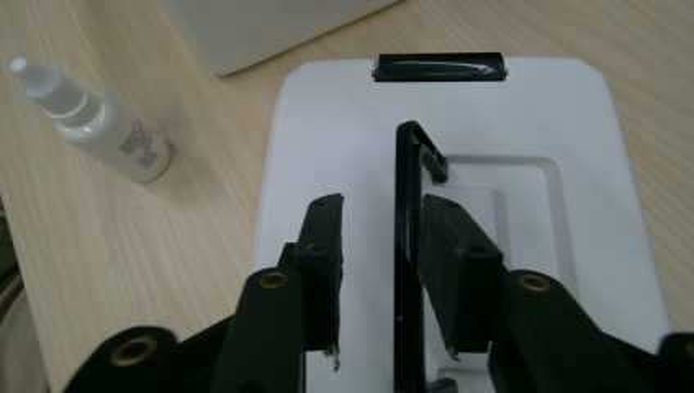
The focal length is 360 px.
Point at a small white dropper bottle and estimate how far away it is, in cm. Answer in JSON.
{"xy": [97, 125], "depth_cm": 16.8}
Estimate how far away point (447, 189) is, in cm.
17.8
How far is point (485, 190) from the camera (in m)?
0.177
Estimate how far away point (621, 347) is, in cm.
6.2
